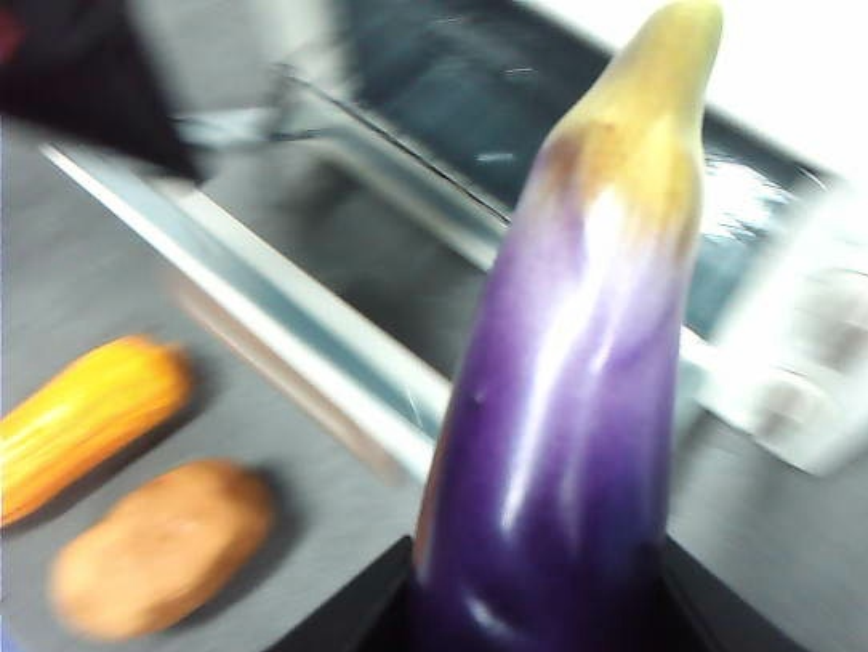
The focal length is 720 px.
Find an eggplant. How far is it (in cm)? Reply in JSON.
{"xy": [561, 450], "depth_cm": 8.6}
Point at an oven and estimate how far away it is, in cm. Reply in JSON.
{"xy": [833, 369], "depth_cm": 29.5}
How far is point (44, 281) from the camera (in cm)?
41.8
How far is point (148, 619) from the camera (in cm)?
30.6
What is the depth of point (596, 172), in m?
0.10
